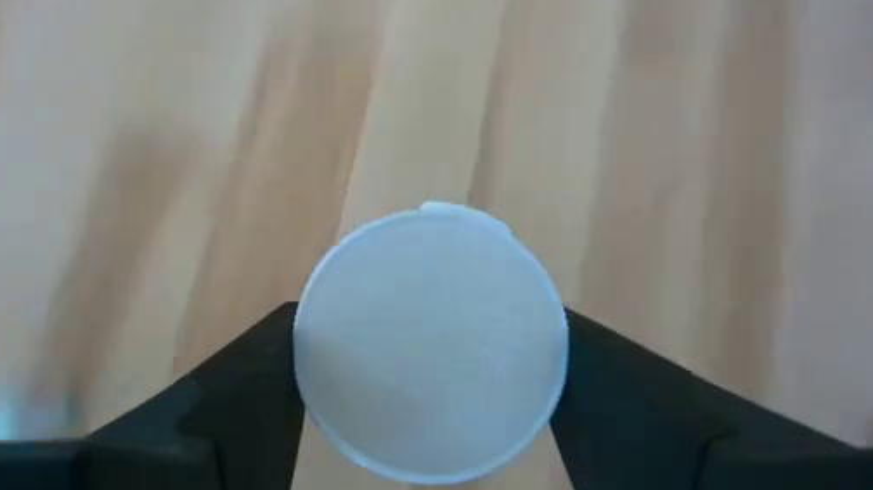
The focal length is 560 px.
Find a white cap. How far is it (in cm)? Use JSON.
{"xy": [430, 322], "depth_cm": 8.6}
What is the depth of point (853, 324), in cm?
21.3
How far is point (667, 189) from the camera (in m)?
0.213
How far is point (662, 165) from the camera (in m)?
0.215
